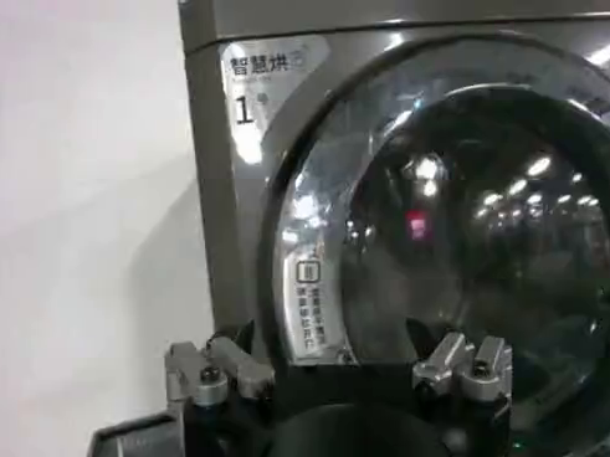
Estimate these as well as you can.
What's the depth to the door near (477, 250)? 546 mm
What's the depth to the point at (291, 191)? 466 mm
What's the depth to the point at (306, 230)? 465 mm
